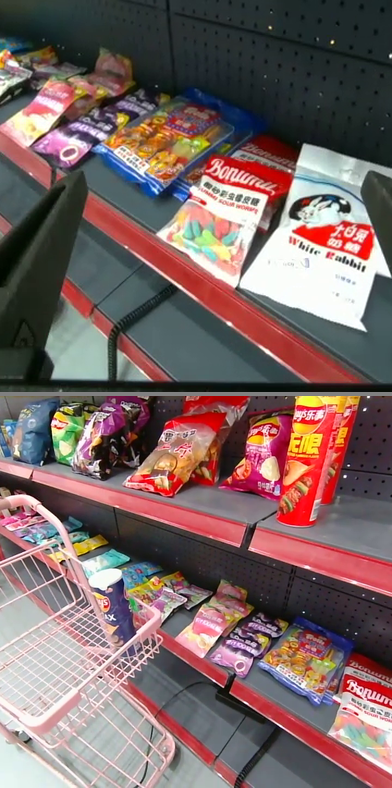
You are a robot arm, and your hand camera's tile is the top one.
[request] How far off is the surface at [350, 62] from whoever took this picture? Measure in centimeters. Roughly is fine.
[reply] 49
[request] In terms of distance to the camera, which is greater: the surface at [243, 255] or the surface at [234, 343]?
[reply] surface at [234, 343]
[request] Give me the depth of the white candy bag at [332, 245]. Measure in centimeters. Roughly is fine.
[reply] 42
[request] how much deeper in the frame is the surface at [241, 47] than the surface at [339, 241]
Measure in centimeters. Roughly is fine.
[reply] 17
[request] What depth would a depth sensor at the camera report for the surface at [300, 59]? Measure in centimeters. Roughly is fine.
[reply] 53
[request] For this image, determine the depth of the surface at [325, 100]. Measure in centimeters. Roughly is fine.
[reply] 54
